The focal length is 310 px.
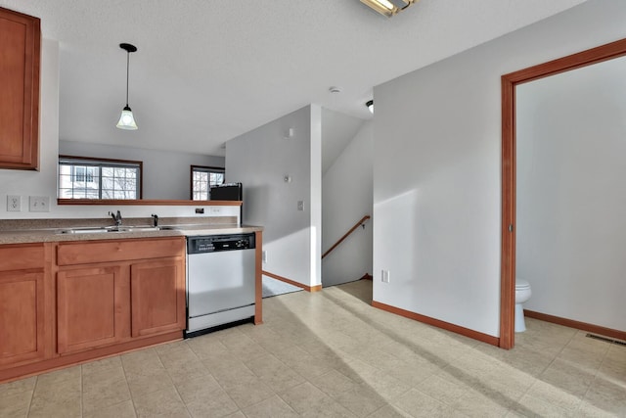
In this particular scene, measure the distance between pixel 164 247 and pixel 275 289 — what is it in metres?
1.95

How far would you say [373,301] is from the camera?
3332 millimetres

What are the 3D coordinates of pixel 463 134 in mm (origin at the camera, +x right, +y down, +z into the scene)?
(1264, -626, 2596)

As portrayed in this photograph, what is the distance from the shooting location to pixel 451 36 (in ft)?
7.82

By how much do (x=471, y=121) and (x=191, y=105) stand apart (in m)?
3.44

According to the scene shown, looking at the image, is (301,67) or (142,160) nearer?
(301,67)

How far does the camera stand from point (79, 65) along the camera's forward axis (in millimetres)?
2941

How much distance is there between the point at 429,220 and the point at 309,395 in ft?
5.93

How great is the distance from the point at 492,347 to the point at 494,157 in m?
1.46

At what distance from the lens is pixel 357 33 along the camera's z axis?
2357 mm

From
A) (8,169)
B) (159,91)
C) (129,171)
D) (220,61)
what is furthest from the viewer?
(129,171)

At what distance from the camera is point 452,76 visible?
2.68 m

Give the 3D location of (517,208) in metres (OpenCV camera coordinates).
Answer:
(2.08, -0.01, 3.12)

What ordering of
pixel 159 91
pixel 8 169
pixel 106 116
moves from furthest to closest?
pixel 106 116 → pixel 159 91 → pixel 8 169

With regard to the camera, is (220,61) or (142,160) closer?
(220,61)

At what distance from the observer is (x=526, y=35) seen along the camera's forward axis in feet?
7.42

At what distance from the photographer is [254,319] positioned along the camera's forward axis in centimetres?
282

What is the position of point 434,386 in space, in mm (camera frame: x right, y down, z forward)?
(726, 1055, 1838)

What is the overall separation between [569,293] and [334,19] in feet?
10.1

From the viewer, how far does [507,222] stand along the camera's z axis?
232 cm

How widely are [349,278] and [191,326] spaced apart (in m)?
2.88

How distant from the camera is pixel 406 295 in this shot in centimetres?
300

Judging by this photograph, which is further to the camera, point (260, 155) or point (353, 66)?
point (260, 155)
